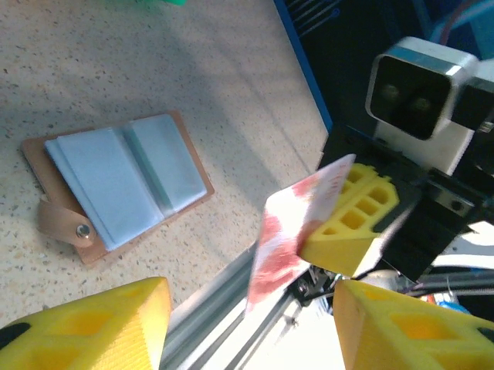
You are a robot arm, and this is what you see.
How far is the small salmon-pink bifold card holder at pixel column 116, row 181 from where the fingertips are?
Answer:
Estimated at 0.199 m.
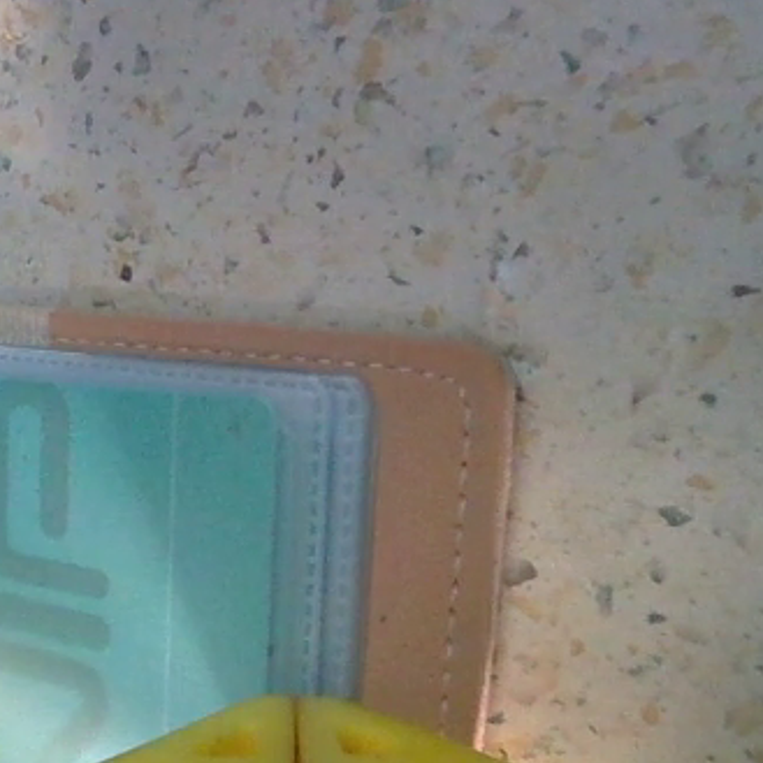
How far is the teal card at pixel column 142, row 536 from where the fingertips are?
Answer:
Estimated at 0.028 m.
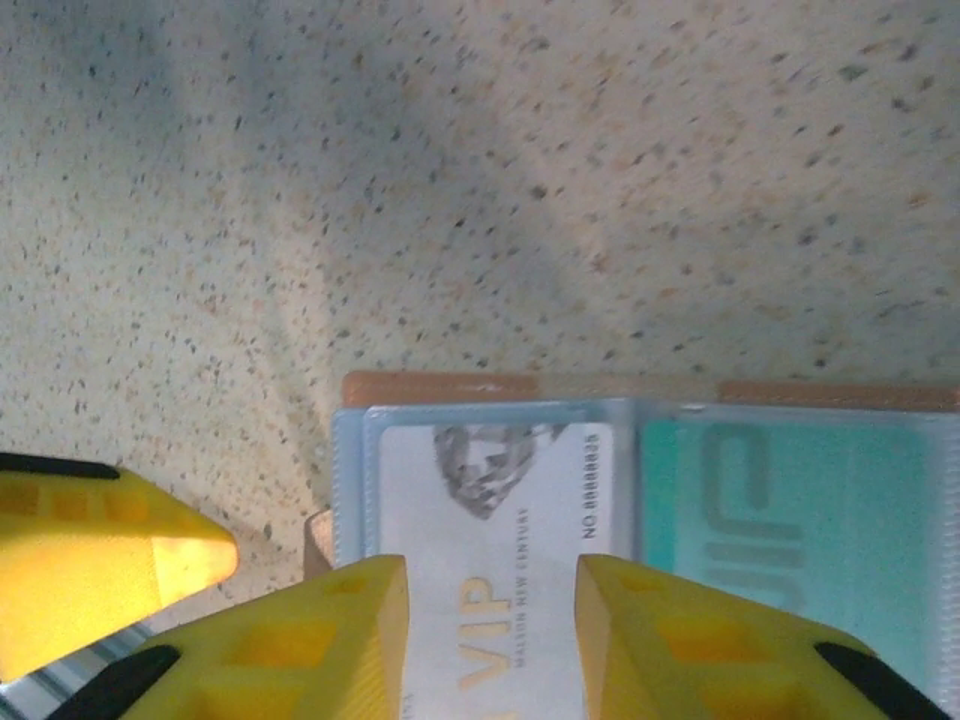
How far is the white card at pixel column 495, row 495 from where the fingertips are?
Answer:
Estimated at 0.040 m.
